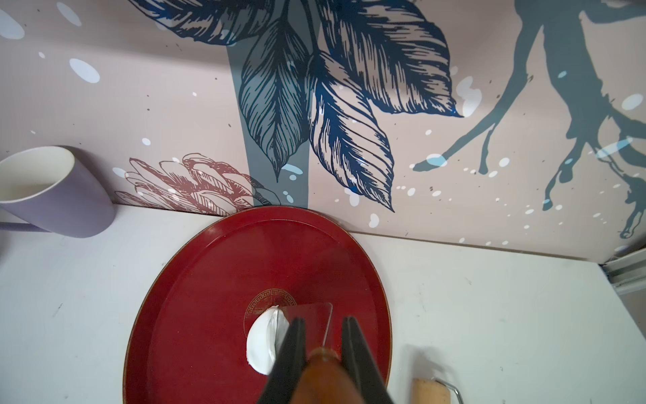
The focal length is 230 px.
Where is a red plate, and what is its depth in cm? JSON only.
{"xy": [272, 256], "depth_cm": 34.3}
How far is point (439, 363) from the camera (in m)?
0.289
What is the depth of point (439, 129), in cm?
26.5
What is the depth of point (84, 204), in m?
0.297
